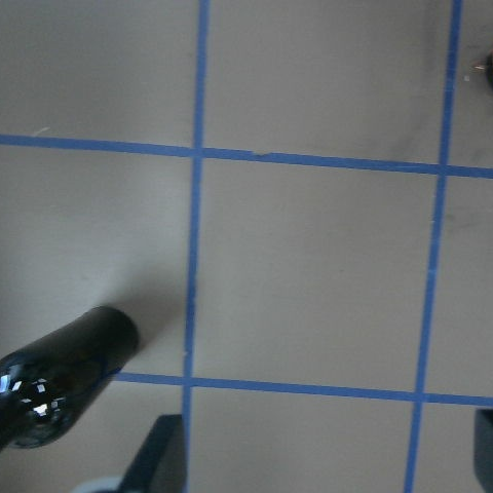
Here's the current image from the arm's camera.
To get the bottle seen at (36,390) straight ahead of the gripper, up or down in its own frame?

Go down.

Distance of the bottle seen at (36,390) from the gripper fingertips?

Around 25.9cm, I'd say.

